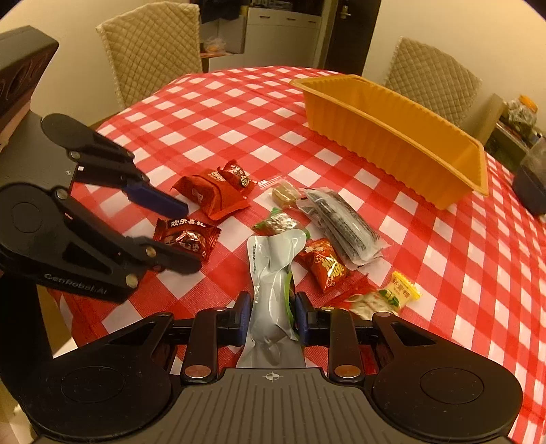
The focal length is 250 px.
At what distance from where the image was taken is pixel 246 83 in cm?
45.1

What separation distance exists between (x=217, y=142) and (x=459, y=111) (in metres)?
1.135

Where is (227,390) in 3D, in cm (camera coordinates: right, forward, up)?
(-1.0, 4.8, -3.8)

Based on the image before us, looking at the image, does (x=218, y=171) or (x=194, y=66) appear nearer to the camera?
(x=218, y=171)

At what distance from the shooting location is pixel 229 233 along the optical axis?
0.677 feet

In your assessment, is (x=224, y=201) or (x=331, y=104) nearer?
(x=224, y=201)

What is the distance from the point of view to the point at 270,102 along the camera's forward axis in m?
0.394

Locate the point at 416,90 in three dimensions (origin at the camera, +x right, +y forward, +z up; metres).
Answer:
(0.661, 0.931, 0.620)

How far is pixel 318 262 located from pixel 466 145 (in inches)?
14.17

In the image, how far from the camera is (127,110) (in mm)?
354

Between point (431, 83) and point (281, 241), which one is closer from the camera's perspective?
point (281, 241)

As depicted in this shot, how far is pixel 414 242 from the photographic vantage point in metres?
0.226

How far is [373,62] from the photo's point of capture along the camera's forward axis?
1.180m

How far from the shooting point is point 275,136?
0.320m

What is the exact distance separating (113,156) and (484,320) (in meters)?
0.358

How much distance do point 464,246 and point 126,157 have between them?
349 mm

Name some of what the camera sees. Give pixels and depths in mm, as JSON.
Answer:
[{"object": "crumpled silver pouch", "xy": [273, 269], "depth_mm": 140}]

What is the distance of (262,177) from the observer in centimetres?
25.9
